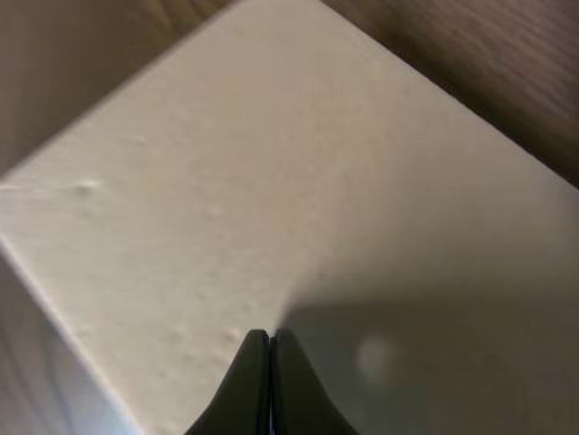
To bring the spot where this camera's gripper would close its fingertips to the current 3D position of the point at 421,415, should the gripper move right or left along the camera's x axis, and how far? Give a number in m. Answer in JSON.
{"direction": "right", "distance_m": 0.038}

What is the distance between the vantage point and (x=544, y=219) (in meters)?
0.112

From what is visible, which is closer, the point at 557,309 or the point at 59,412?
the point at 557,309

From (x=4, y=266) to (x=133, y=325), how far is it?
241mm

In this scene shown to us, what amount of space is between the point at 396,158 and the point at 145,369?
0.091m

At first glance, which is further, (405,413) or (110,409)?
(110,409)

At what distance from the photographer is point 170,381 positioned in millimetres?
100

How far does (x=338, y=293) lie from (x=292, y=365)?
36 mm

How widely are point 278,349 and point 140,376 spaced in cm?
4.4

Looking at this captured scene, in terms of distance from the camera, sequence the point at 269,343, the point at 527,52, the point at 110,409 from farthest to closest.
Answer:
the point at 110,409 → the point at 527,52 → the point at 269,343

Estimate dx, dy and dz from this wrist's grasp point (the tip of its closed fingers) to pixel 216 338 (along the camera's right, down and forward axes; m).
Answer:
(-0.014, -0.003, 0.007)

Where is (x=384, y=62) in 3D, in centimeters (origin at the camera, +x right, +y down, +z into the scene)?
(3.0, -5.0, 12.7)

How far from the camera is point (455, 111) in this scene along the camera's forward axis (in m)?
0.122

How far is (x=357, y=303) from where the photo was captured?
104 mm

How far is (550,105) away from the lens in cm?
21.4

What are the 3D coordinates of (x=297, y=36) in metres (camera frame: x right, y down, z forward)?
(0.003, -0.061, 0.132)

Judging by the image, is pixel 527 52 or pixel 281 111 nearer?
pixel 281 111

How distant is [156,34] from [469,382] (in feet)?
0.912

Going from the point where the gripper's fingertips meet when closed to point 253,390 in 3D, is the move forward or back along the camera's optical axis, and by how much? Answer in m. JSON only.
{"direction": "back", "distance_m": 0.031}

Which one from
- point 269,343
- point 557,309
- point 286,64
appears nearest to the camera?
point 269,343

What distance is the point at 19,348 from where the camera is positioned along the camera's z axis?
0.868ft

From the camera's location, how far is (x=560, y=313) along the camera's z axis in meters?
0.105

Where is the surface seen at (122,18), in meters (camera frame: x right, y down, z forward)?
(-0.123, -0.146, 0.278)

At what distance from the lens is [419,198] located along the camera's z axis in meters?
0.113

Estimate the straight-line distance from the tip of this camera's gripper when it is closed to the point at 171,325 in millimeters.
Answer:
28

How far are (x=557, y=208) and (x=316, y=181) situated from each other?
0.068 m

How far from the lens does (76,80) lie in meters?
0.280
